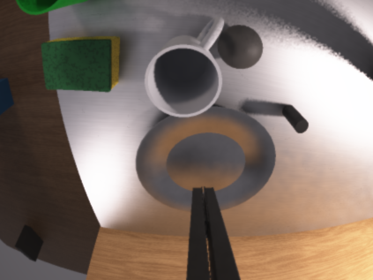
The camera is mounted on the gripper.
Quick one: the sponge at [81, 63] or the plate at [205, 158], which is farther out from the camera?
the plate

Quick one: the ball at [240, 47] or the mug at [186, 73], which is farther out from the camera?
the mug

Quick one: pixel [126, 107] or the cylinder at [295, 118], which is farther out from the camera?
pixel [126, 107]

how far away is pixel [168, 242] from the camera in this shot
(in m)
0.525 m

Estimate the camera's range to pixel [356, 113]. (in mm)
292 mm

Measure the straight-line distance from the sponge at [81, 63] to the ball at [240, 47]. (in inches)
7.7 in

